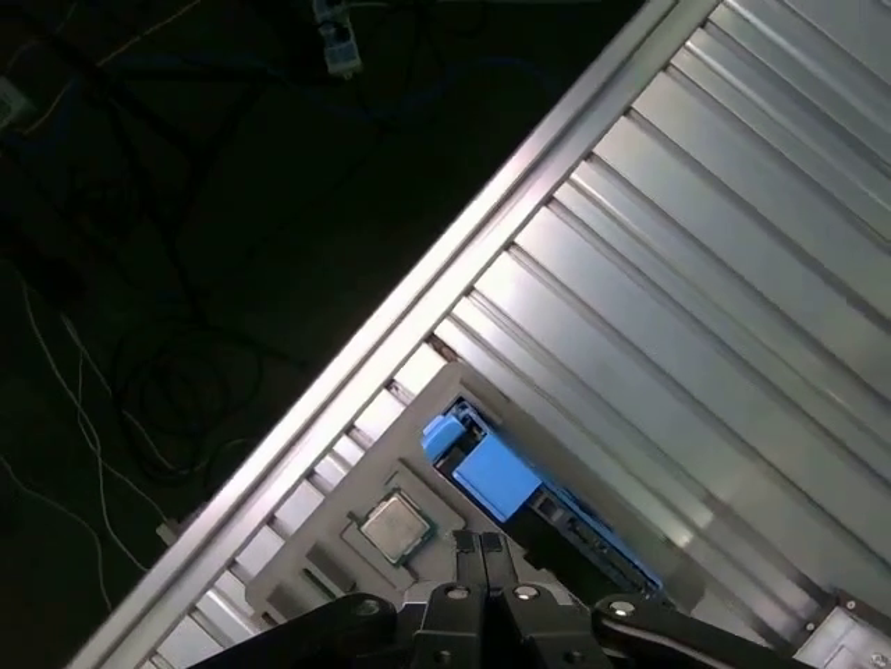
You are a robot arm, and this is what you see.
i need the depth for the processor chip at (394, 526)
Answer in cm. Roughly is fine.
The processor chip at (394, 526) sits about 34 cm away.
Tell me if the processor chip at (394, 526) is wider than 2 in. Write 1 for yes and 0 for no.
0
